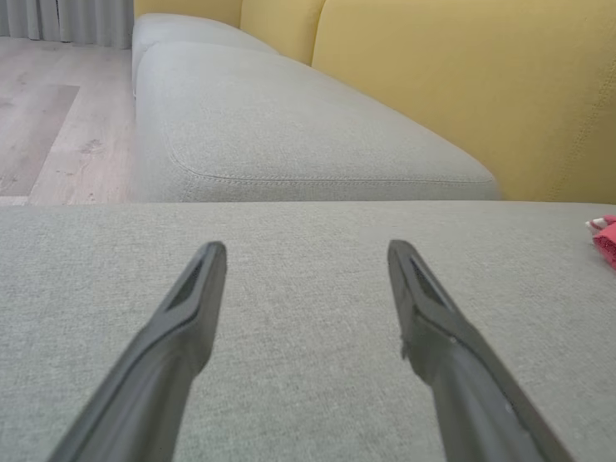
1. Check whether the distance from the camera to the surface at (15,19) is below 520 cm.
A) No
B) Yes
B
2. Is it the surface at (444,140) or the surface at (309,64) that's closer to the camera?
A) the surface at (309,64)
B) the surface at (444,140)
B
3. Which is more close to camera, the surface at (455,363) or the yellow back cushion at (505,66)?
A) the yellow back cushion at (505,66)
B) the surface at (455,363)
B
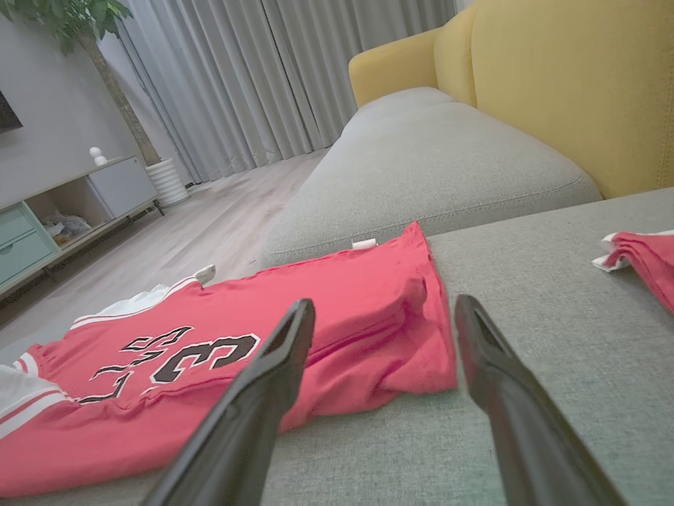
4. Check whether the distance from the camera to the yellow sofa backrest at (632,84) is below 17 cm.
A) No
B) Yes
A
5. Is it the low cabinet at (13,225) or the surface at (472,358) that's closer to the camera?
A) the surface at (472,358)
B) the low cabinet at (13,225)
A
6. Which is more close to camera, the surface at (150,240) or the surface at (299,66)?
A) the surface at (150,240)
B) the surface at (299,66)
A
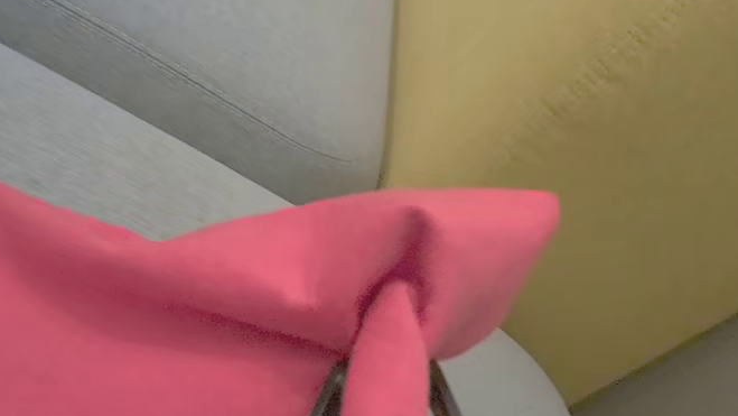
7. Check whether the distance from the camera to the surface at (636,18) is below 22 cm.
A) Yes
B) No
B
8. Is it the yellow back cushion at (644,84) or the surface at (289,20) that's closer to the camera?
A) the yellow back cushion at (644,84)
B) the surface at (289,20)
A
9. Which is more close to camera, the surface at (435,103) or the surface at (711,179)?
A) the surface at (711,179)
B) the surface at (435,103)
A
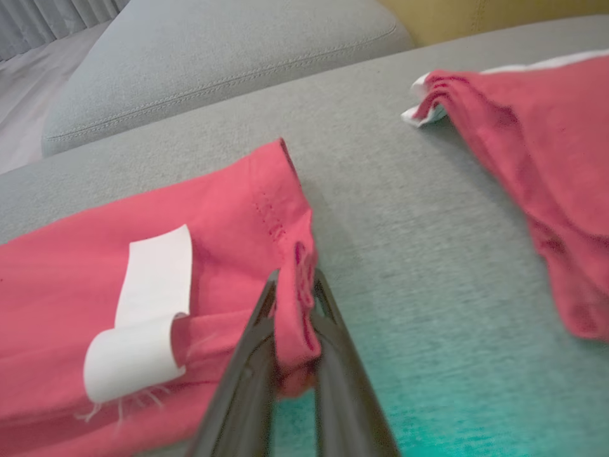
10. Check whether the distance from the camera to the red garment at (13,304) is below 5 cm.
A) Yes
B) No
B
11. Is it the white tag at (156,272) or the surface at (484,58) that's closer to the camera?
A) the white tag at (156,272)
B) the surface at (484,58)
A
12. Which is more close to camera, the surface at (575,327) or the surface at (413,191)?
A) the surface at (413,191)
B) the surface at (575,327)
B
